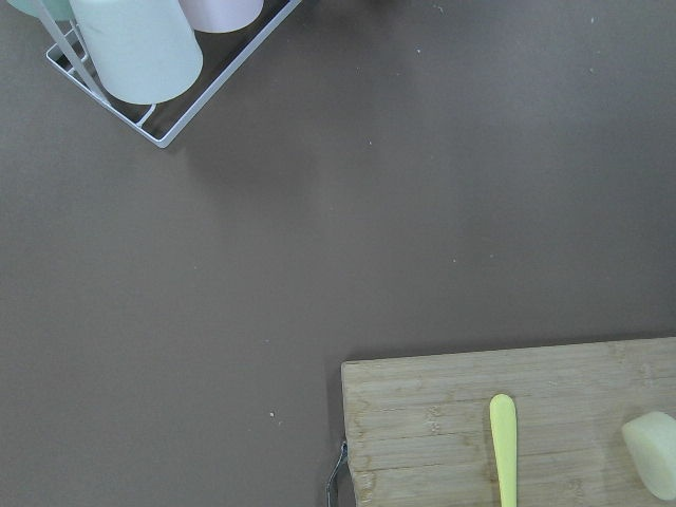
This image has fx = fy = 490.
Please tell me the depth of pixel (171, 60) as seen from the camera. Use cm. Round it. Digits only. 34
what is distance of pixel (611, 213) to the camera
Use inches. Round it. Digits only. 19
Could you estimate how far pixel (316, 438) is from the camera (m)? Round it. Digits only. 0.40
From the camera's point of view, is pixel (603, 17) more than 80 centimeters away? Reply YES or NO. NO
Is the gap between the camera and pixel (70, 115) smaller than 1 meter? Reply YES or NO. YES
